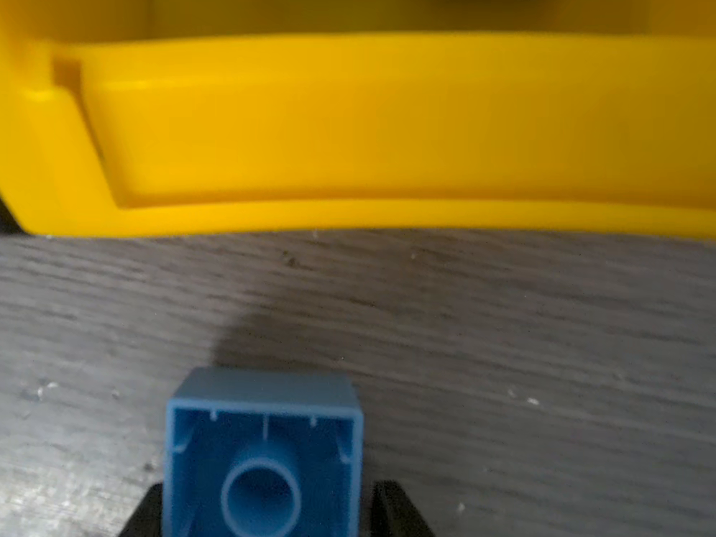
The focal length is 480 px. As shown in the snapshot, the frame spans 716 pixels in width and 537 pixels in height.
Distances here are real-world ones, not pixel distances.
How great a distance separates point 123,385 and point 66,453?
0.019 meters

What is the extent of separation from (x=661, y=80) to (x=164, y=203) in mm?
63

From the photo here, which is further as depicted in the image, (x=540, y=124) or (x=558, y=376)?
(x=558, y=376)

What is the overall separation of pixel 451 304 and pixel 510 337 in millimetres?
14

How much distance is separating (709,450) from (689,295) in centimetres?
3.0

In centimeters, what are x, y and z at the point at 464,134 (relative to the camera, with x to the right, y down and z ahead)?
(1.3, -1.6, 6.3)

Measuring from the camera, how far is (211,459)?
8.8cm

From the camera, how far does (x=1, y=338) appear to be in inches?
3.71

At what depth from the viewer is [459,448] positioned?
10.8 centimetres

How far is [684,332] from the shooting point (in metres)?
0.112

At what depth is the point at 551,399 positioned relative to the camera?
4.32 inches

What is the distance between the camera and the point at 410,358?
10.6 centimetres

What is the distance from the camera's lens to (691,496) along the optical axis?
0.377 ft

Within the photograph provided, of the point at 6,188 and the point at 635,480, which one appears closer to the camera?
the point at 6,188

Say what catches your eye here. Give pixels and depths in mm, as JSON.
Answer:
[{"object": "yellow bin", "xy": [363, 131], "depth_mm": 60}]

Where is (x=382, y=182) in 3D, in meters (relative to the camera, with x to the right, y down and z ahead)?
(0.003, -0.011, 0.066)

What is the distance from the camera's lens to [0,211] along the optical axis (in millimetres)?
61

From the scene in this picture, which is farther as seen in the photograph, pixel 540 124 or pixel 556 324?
pixel 556 324
